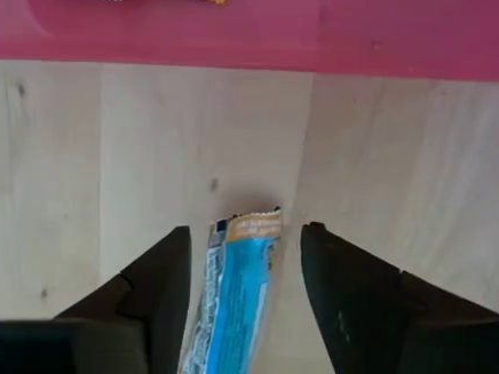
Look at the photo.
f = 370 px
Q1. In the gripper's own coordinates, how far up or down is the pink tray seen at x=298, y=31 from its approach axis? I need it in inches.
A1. 2.3 up

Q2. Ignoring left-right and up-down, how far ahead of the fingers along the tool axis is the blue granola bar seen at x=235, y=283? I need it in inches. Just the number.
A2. 1.4

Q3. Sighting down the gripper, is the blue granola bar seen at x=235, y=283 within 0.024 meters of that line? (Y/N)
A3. N

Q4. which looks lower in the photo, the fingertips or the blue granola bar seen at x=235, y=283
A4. the blue granola bar seen at x=235, y=283

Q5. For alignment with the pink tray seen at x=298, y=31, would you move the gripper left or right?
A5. right

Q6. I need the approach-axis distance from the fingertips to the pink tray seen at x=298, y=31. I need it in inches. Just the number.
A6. 2.4

